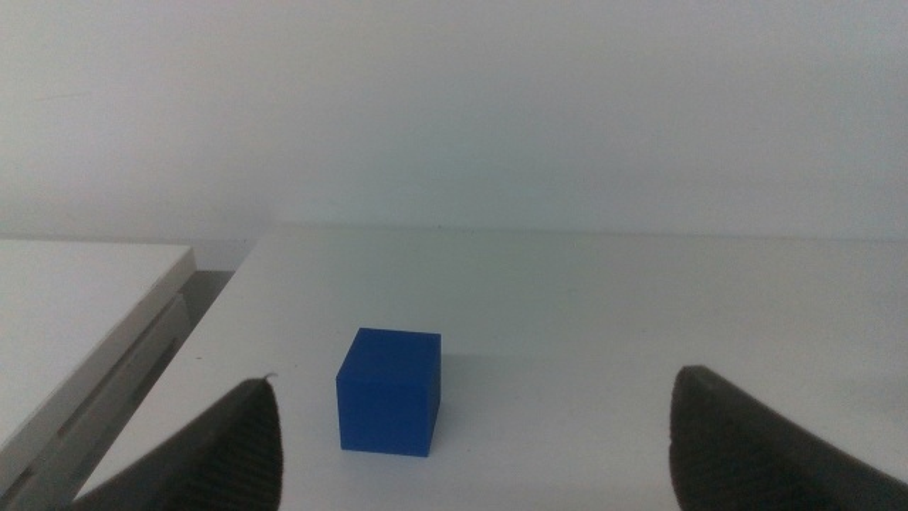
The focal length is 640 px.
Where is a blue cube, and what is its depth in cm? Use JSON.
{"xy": [389, 391], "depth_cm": 34.2}
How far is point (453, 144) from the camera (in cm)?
60.9
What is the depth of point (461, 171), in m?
0.622
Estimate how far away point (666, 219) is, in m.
0.634
